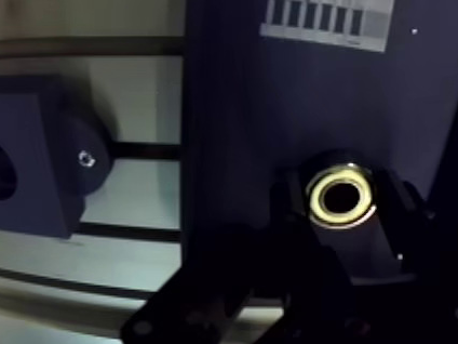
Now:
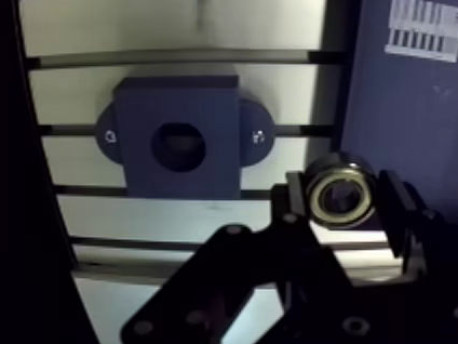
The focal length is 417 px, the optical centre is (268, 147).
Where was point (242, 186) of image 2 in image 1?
[85, 218]
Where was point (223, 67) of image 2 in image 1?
[42, 63]
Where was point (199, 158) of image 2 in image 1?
[14, 183]
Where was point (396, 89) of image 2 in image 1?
[284, 93]
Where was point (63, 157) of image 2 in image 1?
out of view
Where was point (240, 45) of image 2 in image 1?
[58, 32]
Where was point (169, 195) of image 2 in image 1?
out of view
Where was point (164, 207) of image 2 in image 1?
[11, 234]
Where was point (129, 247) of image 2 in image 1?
out of view
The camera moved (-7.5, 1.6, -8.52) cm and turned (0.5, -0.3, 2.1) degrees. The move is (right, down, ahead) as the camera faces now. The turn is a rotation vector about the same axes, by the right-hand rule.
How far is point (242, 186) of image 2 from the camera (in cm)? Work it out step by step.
Match in image 1: (85, 218)
Lens distortion: too large to triangulate
Depth ≈ 29.0 cm
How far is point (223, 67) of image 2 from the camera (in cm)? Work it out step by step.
Match in image 1: (42, 63)
Lens distortion: too large to triangulate
Depth ≈ 25.2 cm
